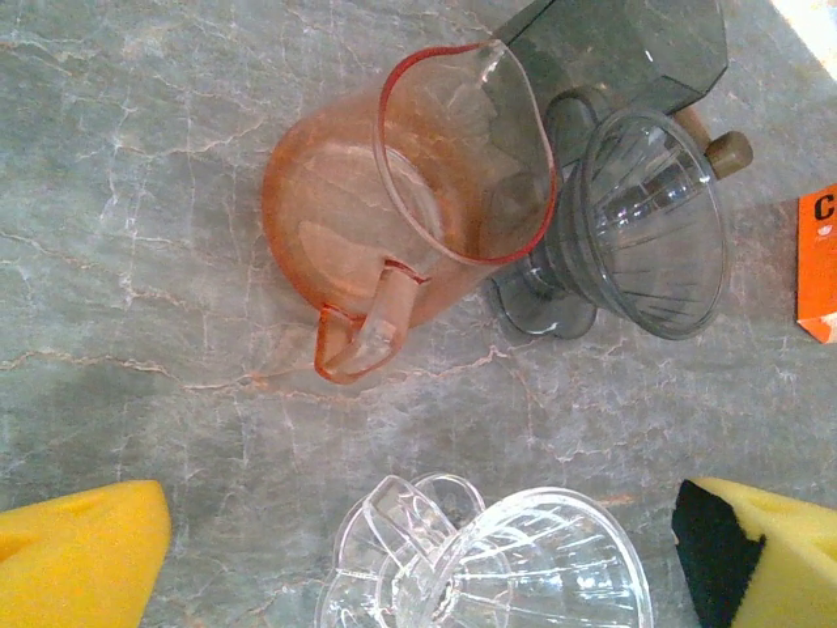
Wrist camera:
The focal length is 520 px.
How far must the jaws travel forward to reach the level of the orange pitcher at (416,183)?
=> About 19.4 centimetres, forward only.
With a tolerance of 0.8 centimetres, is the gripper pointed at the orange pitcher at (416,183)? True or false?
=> false
